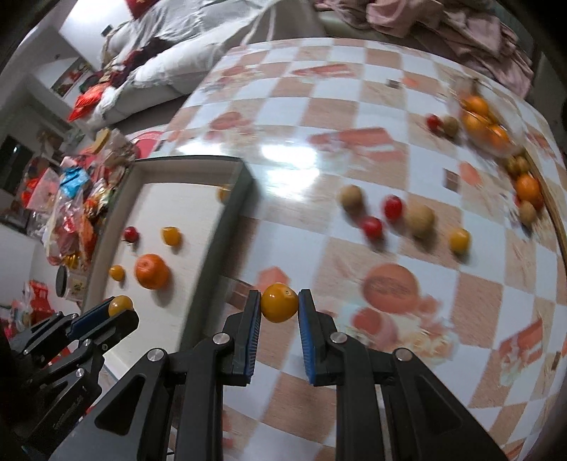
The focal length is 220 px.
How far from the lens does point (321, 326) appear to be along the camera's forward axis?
0.088 m

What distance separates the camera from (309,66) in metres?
0.278

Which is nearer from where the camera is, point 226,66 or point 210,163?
point 210,163

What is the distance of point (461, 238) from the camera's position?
0.451 feet

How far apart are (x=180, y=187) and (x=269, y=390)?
0.836 feet

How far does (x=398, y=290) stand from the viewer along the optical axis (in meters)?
0.159

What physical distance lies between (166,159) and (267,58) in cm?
29.6

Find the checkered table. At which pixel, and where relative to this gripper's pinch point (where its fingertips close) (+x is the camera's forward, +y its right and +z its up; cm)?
(319, 117), offset (10.4, 4.9, 18.9)

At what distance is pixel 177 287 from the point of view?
0.213 metres

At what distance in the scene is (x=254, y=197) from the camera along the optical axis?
0.733 feet

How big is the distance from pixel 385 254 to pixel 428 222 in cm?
4.7

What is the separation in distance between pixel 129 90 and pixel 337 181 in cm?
177.5

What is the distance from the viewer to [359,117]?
21.9 cm

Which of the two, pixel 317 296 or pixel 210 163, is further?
pixel 210 163

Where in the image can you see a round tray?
(551, 211)

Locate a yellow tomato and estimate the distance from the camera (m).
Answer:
(459, 239), 0.139 m

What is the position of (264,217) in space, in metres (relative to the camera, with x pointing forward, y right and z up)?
(0.213, -0.014, 0.024)

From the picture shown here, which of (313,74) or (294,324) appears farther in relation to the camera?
(313,74)

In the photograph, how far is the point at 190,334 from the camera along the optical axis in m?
0.175

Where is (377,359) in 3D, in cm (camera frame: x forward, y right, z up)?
(6.8, 3.7, -4.4)
